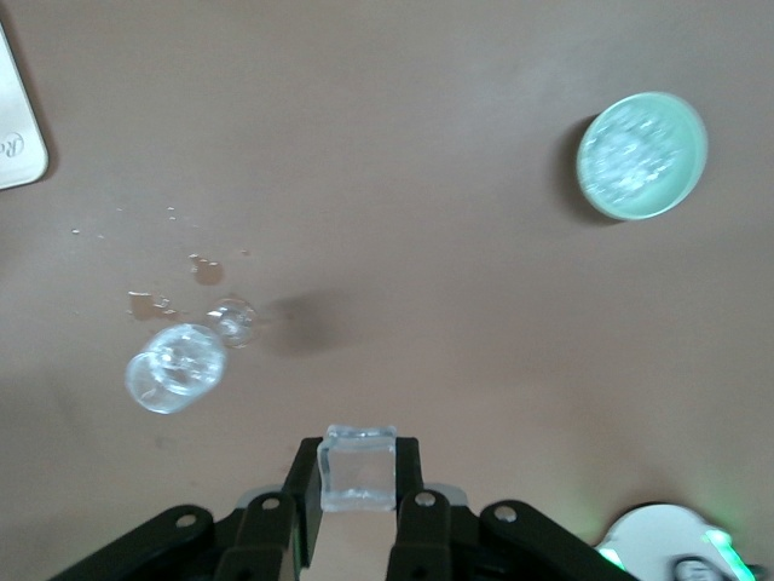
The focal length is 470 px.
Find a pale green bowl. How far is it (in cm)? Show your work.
Position in the image: (670, 188)
Opposite edges: (580, 187), (702, 126)
Span in the image = √((702 - 580)² + (187 - 126)²) = 136 px
Physical span ≈ 14.1 cm
Distance from the camera = focal length × physical span / span in the image = 470 × 14.1 / 136 = 48.7 cm
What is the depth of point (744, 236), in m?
0.579
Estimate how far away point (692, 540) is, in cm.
61.0
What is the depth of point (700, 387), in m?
0.626
